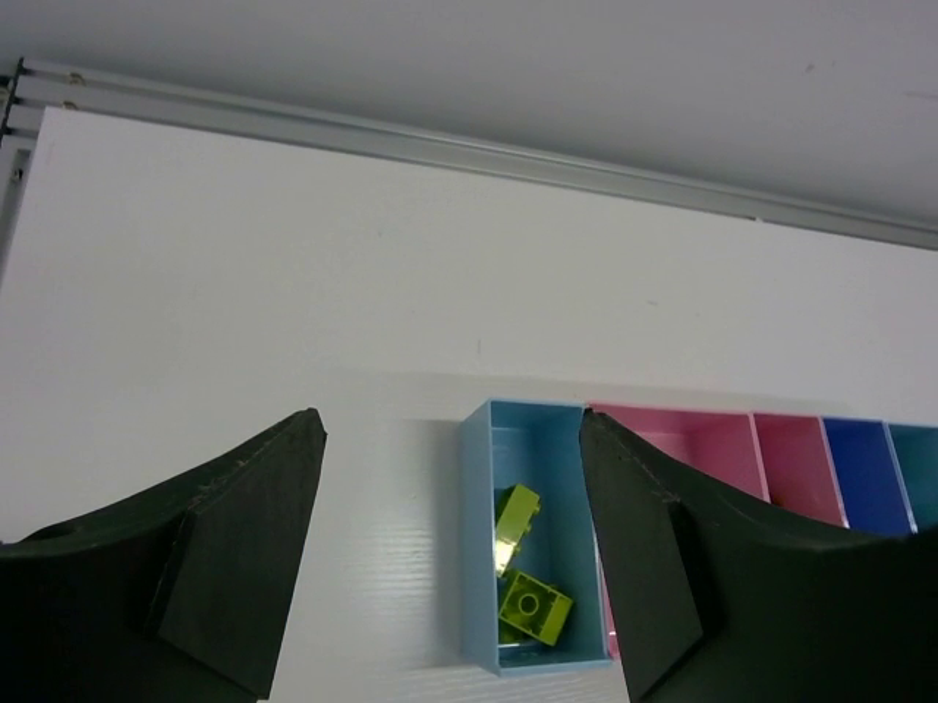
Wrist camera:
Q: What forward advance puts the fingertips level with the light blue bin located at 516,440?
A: About 6.2 in.
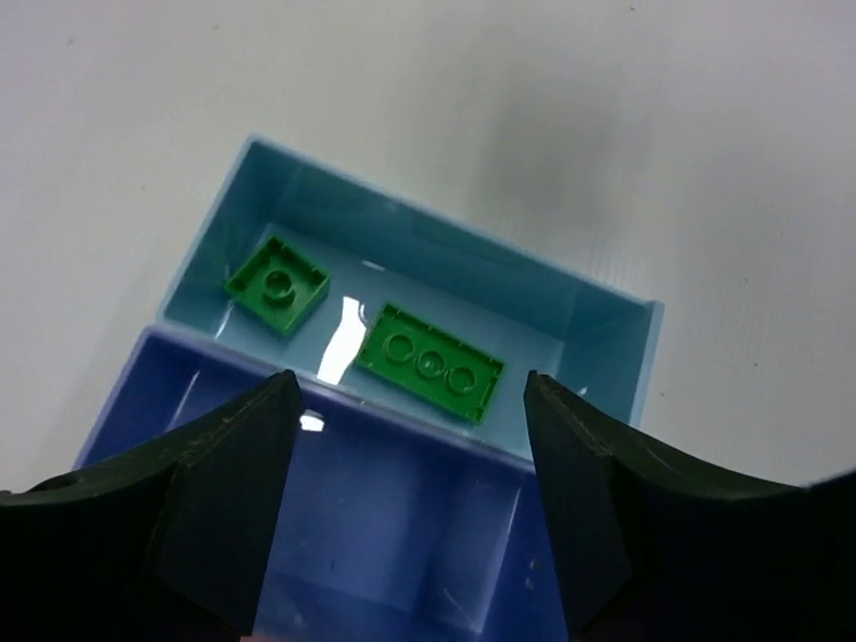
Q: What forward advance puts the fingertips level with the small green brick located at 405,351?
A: About 2.5 in.
